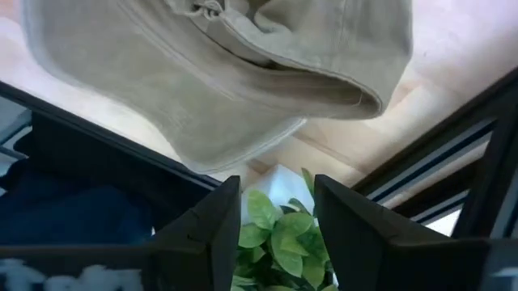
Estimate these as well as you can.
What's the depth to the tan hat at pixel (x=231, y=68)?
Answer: Roughly 18.1 cm.
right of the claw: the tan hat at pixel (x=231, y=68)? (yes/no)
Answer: No.
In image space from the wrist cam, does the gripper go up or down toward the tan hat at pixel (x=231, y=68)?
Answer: Up.
